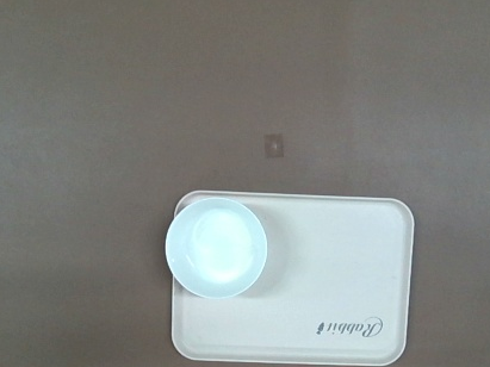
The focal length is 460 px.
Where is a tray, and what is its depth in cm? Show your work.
Pixel: (327, 302)
Edge pixels: (288, 362), (295, 194)
Span in the image = √((295 − 288)² + (362 − 194)²) = 168 px
Physical span ≈ 22.0 cm
Depth = focal length × physical span / span in the image = 460 × 22.0 / 168 = 60.2 cm
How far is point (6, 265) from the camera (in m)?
0.593
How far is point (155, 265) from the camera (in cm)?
59.7
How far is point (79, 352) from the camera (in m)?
0.604
